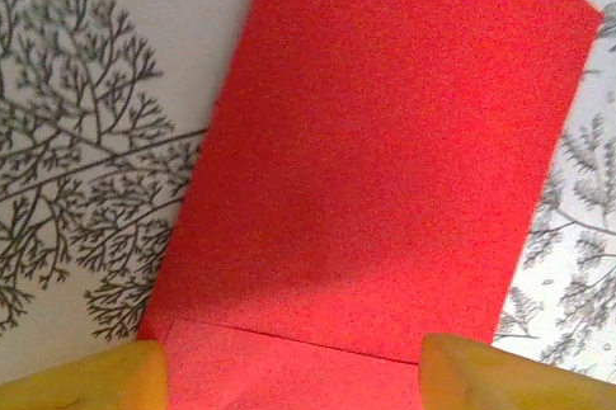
On the wrist cam picture, the bright red paper sheet @ x=353, y=221 is away from where the fingers aim, vertically, by 1.5 cm up.
Depth-wise, along the approach, the bright red paper sheet @ x=353, y=221 lies in front of the fingers by 2.7 cm.
The arm's lateral step to align the jaws with the bright red paper sheet @ x=353, y=221 is 1.4 cm to the right.
